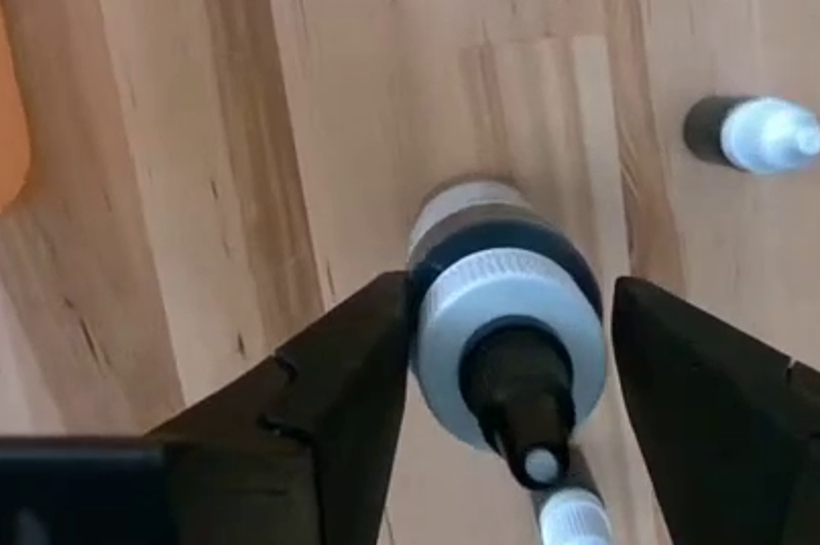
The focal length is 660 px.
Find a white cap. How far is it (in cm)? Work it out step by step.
Location: (572, 523)
Endpoints: (540, 521), (607, 521)
Size in the image = 607 - 540 = 67 px
Physical size ≈ 1.7 cm
Distance = focal length × physical size / size in the image = 660 × 1.7 / 67 = 16.7 cm
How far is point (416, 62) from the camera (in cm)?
18.5
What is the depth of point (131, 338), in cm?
19.2
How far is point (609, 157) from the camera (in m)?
0.191
